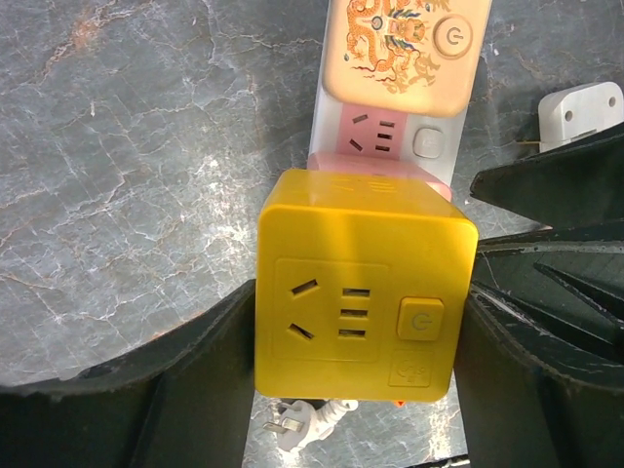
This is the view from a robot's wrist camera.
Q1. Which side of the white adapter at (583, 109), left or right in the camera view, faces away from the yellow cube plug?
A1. right

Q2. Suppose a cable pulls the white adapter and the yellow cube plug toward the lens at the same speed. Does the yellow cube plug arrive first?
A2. yes

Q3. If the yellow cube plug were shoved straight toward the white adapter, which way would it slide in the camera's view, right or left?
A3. right

